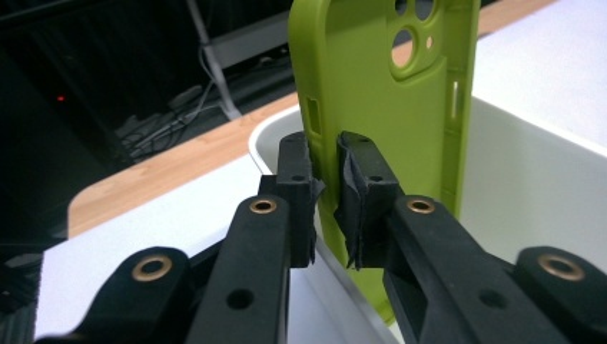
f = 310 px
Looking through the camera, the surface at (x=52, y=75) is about 100.8 cm away.
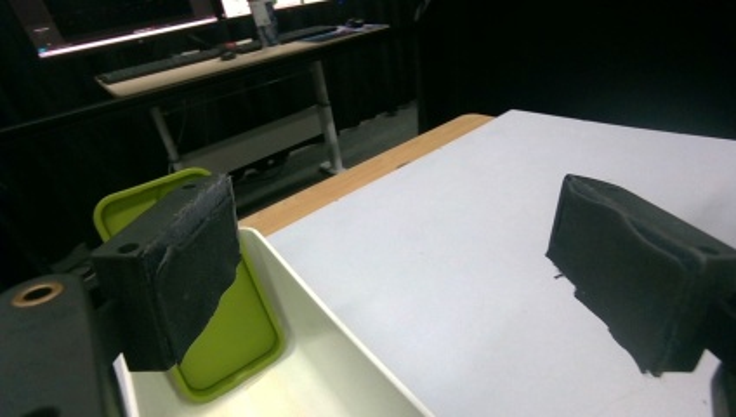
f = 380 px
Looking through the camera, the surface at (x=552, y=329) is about 27.9 cm away.
